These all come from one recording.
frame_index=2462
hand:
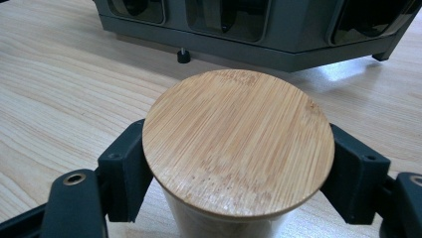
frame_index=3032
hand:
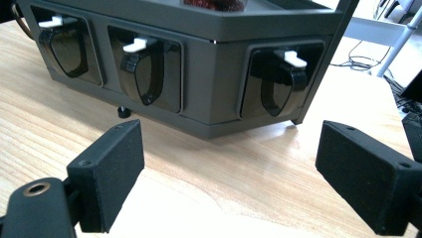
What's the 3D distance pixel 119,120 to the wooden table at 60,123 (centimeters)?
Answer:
7.2
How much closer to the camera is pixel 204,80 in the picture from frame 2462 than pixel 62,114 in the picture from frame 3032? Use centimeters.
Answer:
20.4
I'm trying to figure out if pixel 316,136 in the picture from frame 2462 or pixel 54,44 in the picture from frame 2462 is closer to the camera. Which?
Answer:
pixel 316,136 in the picture from frame 2462
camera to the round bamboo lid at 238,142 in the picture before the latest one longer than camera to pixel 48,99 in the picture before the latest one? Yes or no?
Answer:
no
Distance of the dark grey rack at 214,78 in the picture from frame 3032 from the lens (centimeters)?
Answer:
19.3
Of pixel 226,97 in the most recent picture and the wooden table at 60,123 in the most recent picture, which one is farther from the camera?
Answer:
wooden table at 60,123 in the most recent picture
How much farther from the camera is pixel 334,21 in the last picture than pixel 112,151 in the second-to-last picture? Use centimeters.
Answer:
13.2
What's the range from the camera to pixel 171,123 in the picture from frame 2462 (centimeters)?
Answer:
6.7
